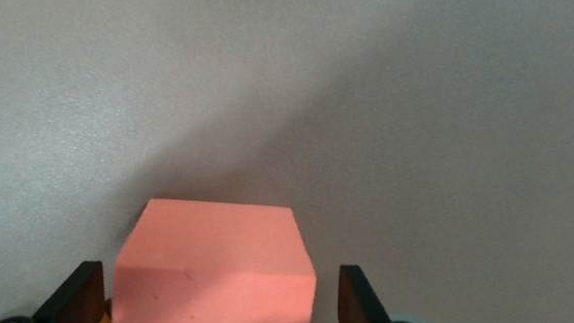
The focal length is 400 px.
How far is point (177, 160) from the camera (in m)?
0.17
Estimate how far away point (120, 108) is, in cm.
16.8
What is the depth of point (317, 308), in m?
0.19
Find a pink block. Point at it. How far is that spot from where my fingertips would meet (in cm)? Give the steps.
Where the fingertips would meet: pixel (221, 285), depth ~ 16.4 cm
Pink block: pixel (215, 282), depth ~ 11.9 cm
Ahead = object depth - fingertip depth = 11.9 - 16.4 = -4.5 cm
Right of the fingertips ~ 0.1 cm
Down from the fingertips ~ -1.8 cm
Distance = sqrt(ahead**2 + right**2 + down**2) = sqrt((-4.5)**2 + 0.1**2 + (-1.8)**2) = 4.8 cm
